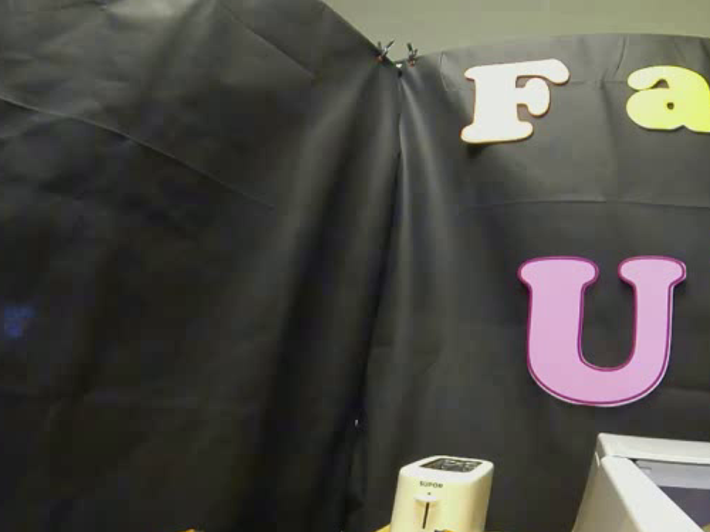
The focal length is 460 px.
farther one between the spot at (465,514) and the spot at (225,161) = The spot at (225,161)
Euclidean the spot at (465,514)–the spot at (271,82) = 87.5 cm
line length the spot at (105,322) to the spot at (85,195) = 17.8 cm
closer one (the spot at (172,136), the spot at (85,195)) = The spot at (85,195)
shallower of the spot at (3,336) and the spot at (271,82) = The spot at (3,336)
direct distance the spot at (172,136)–the spot at (3,336) = 37.9 cm
